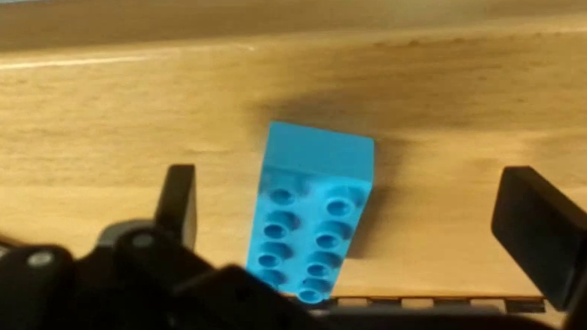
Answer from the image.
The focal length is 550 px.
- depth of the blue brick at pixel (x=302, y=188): 18.1 centimeters
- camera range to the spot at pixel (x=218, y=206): 22.2 centimeters
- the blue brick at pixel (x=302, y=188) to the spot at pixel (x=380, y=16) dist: 5.9 centimeters
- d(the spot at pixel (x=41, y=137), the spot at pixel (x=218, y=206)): 7.3 centimeters
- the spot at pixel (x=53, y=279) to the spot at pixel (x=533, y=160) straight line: 16.1 centimeters
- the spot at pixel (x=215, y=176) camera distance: 21.1 centimeters
